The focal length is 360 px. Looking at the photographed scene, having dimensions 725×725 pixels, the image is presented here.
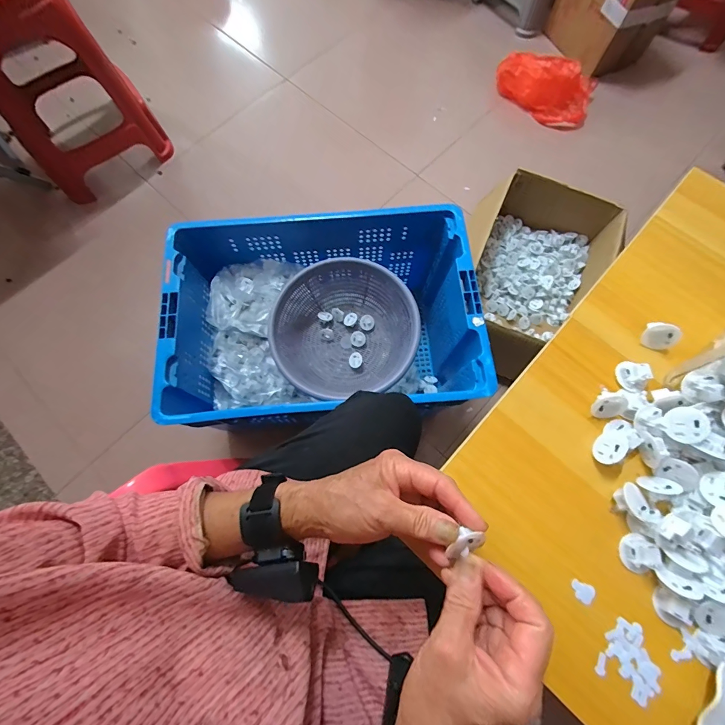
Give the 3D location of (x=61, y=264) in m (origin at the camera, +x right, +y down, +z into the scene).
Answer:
(-0.899, -0.293, 1.085)

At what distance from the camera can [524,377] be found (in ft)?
1.248

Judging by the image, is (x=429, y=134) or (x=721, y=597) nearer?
(x=721, y=597)

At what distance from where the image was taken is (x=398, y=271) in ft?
2.997

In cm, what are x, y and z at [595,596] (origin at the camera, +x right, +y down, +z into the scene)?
(20.6, 20.7, 32.2)

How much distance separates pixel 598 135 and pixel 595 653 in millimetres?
1478

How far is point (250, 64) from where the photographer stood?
4.332 ft

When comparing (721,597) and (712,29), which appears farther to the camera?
(712,29)

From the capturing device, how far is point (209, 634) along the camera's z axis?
301 millimetres

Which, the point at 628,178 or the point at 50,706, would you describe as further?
the point at 628,178

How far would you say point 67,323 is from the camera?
3.972 ft

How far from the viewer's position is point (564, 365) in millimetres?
385

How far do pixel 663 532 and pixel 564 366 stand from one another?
16.6cm

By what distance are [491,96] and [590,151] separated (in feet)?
1.225

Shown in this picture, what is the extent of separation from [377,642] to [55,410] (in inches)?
40.10

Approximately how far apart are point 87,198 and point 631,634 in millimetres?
1541

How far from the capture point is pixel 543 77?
1.164m

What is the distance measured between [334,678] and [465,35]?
1850mm

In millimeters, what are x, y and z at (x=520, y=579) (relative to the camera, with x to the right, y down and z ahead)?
(146, 201, 336)

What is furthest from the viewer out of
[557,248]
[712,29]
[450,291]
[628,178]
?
[712,29]

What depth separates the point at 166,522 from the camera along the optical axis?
0.314 meters

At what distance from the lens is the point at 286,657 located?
0.321 m

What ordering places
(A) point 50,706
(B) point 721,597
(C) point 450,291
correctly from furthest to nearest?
1. (C) point 450,291
2. (B) point 721,597
3. (A) point 50,706
